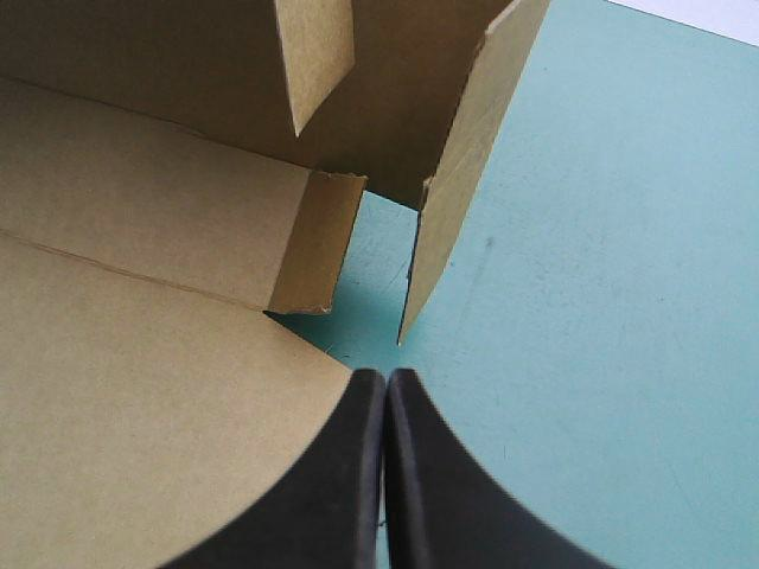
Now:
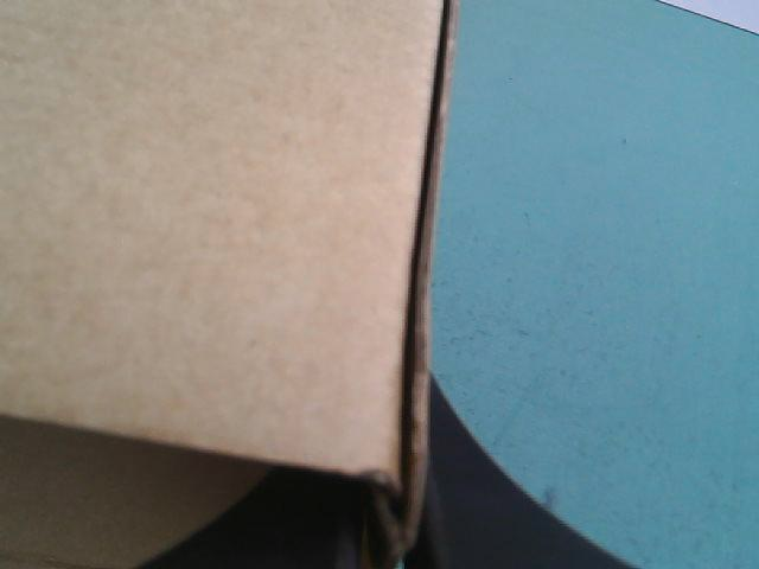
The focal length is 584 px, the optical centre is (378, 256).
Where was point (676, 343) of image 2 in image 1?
[575, 172]
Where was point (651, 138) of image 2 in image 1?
[568, 65]
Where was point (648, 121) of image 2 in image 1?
[567, 56]
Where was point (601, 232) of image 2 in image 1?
[532, 115]
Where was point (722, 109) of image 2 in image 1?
[618, 51]
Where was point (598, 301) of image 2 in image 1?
[527, 150]
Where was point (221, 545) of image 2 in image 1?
on the gripper
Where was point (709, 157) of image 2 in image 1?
[606, 77]
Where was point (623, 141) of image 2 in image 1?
[549, 67]
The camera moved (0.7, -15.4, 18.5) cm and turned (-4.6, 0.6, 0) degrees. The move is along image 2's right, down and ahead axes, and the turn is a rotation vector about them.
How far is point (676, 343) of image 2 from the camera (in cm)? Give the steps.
In image 1: (575, 172)
Lens distortion: small
Without the rotation = (575, 172) rotated by (4.6, -0.6, 0) degrees = (571, 124)
Parallax in y = 124 - 343 = -219 px
Pixels from centre = 124 - 256 = -132 px
Depth = (focal length * move down - pixels from centre * move ahead) / parallax = (584 * (-15.4) - (-132) * 18.5) / (-219) = (-8993.6 - (-2442)) / (-219) = -6551.6 / (-219) = 29.9 cm
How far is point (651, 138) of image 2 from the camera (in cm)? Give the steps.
In image 1: (568, 65)
Lens distortion: small
Without the rotation = (568, 65) rotated by (4.6, -0.6, 0) degrees = (567, 12)
Parallax in y = 12 - 138 = -126 px
Pixels from centre = 12 - 256 = -244 px
Depth = (focal length * move down - pixels from centre * move ahead) / parallax = (584 * (-15.4) - (-244) * 18.5) / (-126) = (-8993.6 - (-4514)) / (-126) = -4479.6 / (-126) = 35.6 cm
